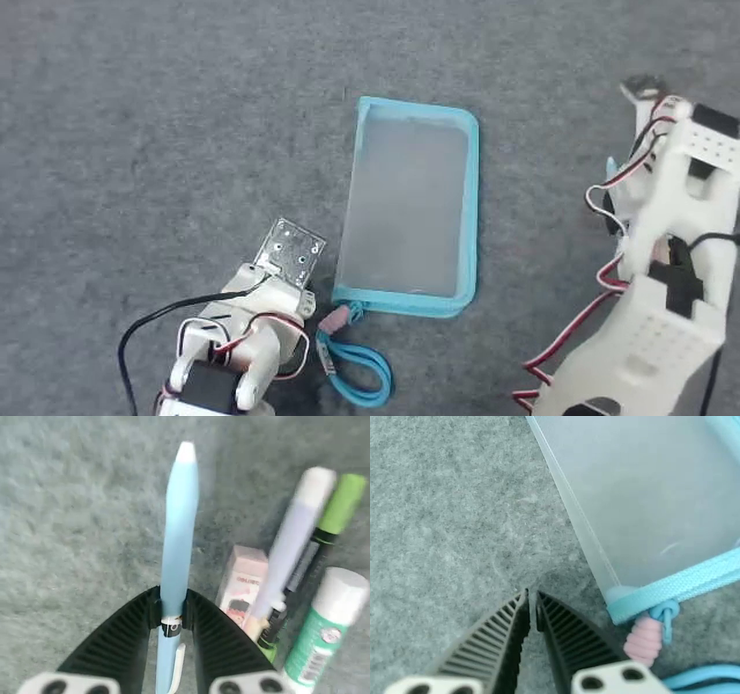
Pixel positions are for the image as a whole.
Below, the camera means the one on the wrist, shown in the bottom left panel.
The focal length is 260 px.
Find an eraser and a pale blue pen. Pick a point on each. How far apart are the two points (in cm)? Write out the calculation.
Eraser: pixel (242, 581), depth ~ 12.7 cm
Pale blue pen: pixel (178, 520), depth ~ 10.2 cm
Difference in the image plane ~ 4.0 cm
Depth difference = 12.7 - 10.2 = 2.5 cm
Straight-line distance = sqrt(difference in the image plane**2 + depth difference**2) = sqrt(4.0**2 + 2.5**2) = 4.7 cm
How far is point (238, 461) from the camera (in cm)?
12.0
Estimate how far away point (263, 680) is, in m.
0.075
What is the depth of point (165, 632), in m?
0.126
